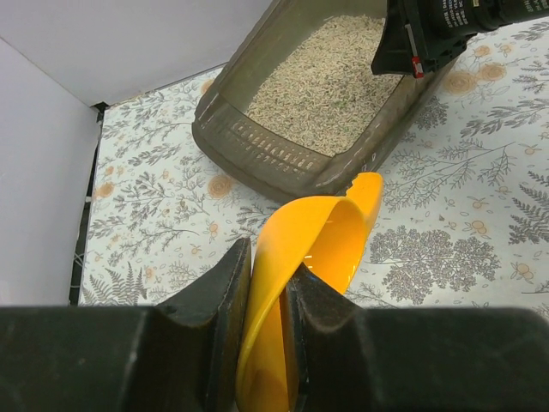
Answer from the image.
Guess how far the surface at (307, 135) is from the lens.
0.475 m, roughly.
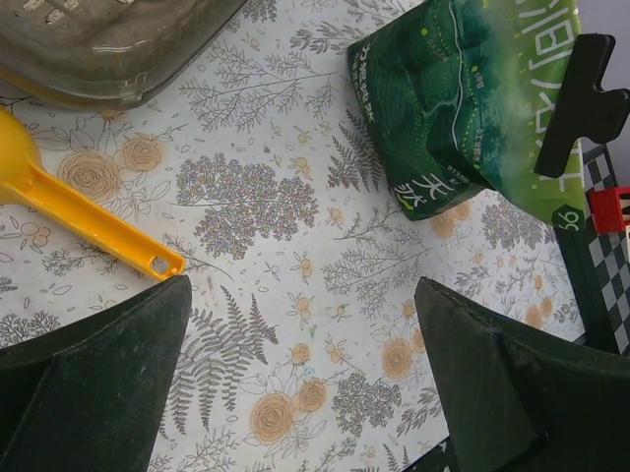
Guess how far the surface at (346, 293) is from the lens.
0.378 m, roughly.
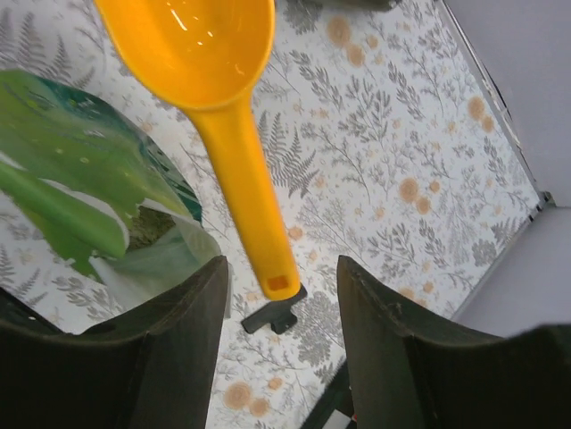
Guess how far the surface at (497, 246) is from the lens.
0.664 m, roughly.
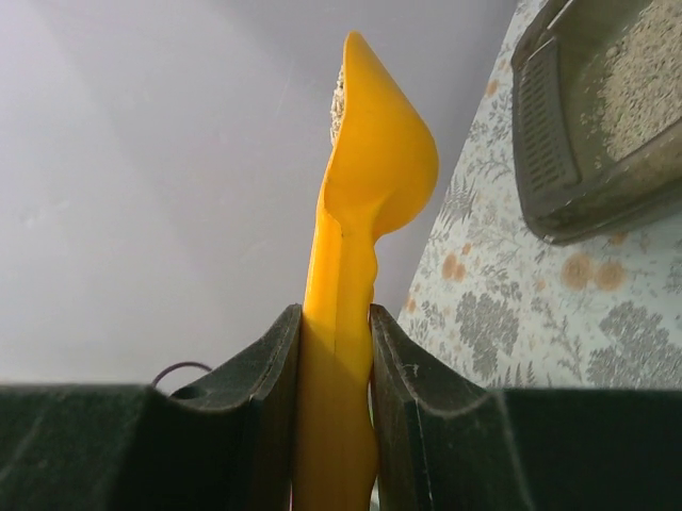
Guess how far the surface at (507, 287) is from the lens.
0.530 m, roughly.
